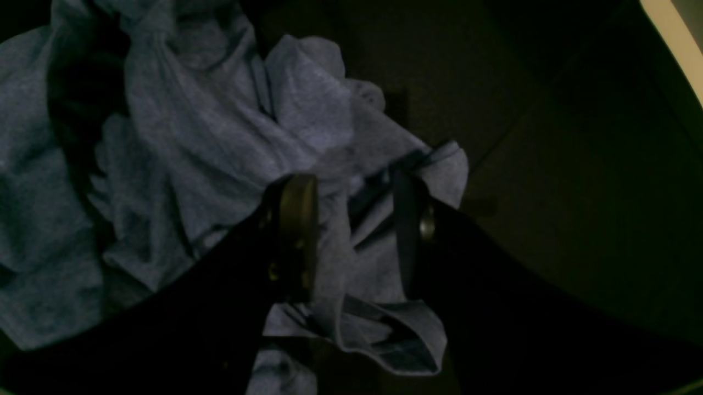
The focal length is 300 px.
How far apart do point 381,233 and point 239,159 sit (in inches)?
4.19

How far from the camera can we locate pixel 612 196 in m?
0.253

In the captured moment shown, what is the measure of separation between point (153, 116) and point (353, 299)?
16.5 centimetres

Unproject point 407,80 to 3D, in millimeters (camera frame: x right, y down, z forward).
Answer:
(39, -85, 217)

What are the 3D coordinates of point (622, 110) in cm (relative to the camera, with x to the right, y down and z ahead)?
(22.9, -7.4, 25.2)

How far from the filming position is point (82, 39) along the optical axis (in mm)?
165

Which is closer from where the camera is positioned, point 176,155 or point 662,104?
point 176,155

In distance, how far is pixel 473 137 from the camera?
8.98 inches

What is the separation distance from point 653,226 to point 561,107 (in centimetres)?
13.9

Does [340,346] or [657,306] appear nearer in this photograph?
[340,346]

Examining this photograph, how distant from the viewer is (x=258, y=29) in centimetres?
19.6

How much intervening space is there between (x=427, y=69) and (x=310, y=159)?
0.111 metres

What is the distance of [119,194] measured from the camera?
0.557ft

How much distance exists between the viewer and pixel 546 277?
242mm

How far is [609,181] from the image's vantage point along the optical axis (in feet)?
0.828

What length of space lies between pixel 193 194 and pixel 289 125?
7.0cm

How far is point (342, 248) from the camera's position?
191mm

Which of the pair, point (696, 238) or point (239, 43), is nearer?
point (239, 43)

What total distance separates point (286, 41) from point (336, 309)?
0.166 metres

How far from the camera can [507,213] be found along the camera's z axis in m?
0.235

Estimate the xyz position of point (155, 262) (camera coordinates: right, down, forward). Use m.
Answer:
(-0.115, 0.038, 0.174)
